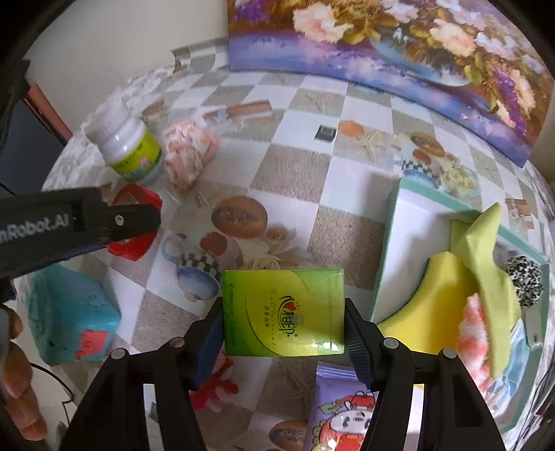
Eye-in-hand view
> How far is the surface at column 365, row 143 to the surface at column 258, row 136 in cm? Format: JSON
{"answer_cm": 11.6}
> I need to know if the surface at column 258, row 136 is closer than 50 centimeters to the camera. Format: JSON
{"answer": true}
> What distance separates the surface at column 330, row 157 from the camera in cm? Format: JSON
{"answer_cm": 19.5}
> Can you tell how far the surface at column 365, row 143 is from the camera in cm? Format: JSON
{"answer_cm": 19.9}
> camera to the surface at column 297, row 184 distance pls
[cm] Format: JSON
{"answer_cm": 18.7}
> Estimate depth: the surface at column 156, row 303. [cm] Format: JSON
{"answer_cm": 16.3}
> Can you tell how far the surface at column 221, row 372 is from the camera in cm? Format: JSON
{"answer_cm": 12.7}
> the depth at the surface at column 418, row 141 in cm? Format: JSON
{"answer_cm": 19.7}
